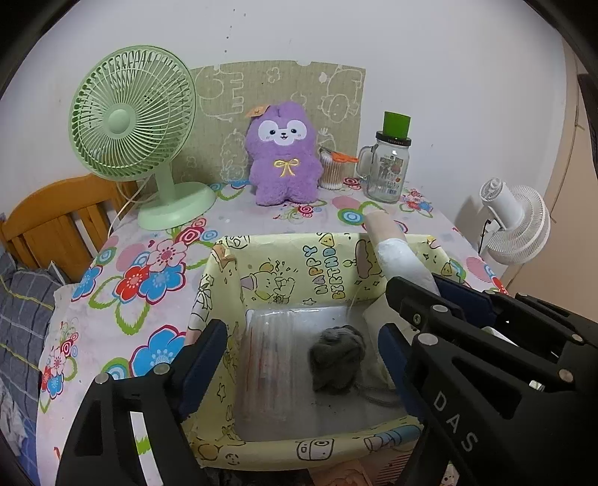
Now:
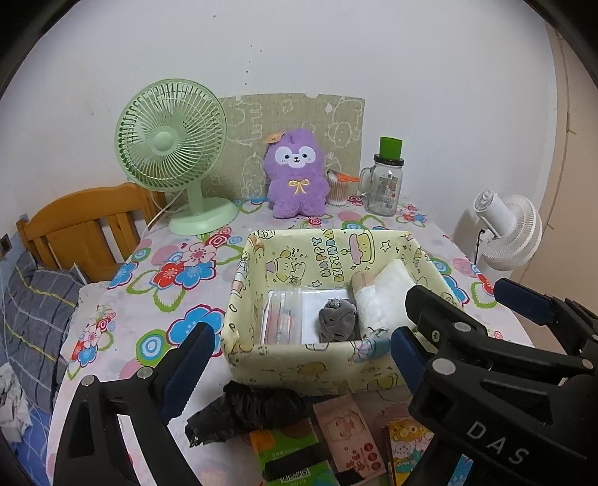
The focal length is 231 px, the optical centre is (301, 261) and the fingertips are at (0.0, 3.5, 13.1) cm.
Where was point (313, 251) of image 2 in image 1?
[305, 263]
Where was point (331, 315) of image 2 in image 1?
[325, 355]
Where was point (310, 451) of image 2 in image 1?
out of view
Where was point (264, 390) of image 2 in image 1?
[244, 473]
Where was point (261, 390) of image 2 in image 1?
[240, 471]
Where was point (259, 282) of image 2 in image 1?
[232, 306]
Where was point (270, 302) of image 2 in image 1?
[250, 327]
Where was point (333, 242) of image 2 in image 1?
[332, 250]
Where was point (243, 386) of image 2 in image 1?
[219, 468]
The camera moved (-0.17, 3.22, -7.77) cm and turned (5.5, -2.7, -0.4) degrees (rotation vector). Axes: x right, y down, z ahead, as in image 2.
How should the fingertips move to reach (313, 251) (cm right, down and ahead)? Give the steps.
In image 1: (305, 263)
Lens distortion: small
With the camera's turn undone = (305, 263) rotated by (-5.5, 2.7, 0.4) degrees = (316, 285)
Shift in y = 285 - 251 = 34 px
Pixels from centre = 285 - 261 = 24 px
Depth = (focal length × move down - pixels from centre × move ahead) / shift = (231 × 3.22 - 24 × (-7.77)) / 34 = (743.82 - (-186.48)) / 34 = 930.3 / 34 = 27.4 cm
Right of the camera = (x - centre x) × depth / focal length = (313 - 301) × 27.4 / 231 = 1.4 cm
Down from the camera = (y - centre y) × depth / focal length = (251 - 261) × 27.4 / 231 = -1.2 cm
Offset = (right, down, depth) - fingertips = (1.4, -1.2, 27.4) - (0.0, 3.5, 13.1) = (1.4, -4.7, 14.3) cm
Between the fingers? no
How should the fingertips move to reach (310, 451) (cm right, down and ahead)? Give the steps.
In image 1: out of view, so can't triangulate
Estimated depth ≈ 13.8 cm
Right of the camera ≈ 0.8 cm
Down from the camera ≈ 15.3 cm
Offset = (right, down, depth) - fingertips = (0.8, 15.3, 13.8) - (0.0, 3.5, 13.1) = (0.8, 11.8, 0.7) cm
Between the fingers? no
